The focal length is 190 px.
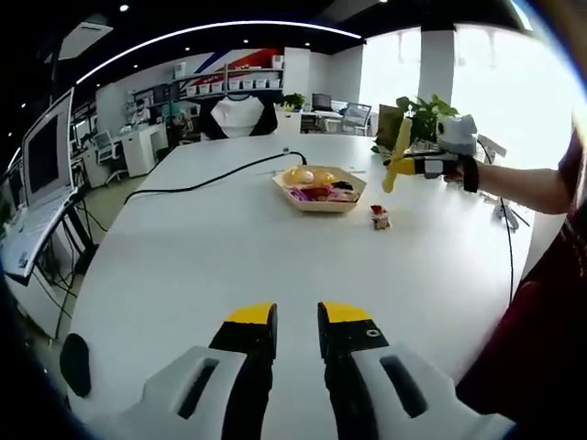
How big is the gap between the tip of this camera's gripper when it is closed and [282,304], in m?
0.11

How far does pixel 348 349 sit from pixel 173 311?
0.23 meters

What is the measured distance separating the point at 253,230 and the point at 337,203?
0.16 metres

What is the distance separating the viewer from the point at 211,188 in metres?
0.45

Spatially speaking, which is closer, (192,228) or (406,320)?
(406,320)

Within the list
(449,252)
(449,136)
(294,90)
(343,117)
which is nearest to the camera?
(449,136)

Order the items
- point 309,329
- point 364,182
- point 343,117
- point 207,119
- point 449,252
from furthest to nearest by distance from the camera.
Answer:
point 343,117 > point 207,119 > point 364,182 > point 449,252 > point 309,329

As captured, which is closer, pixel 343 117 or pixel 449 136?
pixel 449 136

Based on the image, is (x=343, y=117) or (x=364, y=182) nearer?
(x=364, y=182)

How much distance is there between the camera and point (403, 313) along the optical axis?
0.661 ft

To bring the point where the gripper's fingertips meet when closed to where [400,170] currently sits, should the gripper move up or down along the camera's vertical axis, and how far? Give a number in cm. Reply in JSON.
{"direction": "up", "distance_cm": 12.8}

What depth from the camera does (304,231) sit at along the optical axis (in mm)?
333

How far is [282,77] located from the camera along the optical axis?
149.94 inches

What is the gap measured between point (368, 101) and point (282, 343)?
415.6 centimetres

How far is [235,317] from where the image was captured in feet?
0.28

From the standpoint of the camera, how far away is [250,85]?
3.74 m

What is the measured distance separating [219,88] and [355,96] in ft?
10.41

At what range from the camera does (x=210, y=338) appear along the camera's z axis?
0.545 ft

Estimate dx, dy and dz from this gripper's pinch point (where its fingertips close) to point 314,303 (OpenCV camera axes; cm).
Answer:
(2.1, 5.4, 9.4)

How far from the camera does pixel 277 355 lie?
6.34 inches

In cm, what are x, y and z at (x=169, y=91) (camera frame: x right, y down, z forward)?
(-233.2, -227.1, 229.9)

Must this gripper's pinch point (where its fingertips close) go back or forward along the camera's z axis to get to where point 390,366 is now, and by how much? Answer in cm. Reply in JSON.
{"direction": "back", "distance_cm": 7.7}

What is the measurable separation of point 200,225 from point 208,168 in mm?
318

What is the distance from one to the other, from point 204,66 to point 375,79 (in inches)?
158.36

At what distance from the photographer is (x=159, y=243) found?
27.7cm

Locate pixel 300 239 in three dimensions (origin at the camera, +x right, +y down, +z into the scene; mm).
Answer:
(2, 36, 315)

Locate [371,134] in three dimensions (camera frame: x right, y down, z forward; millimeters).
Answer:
(1027, -1182, 2415)
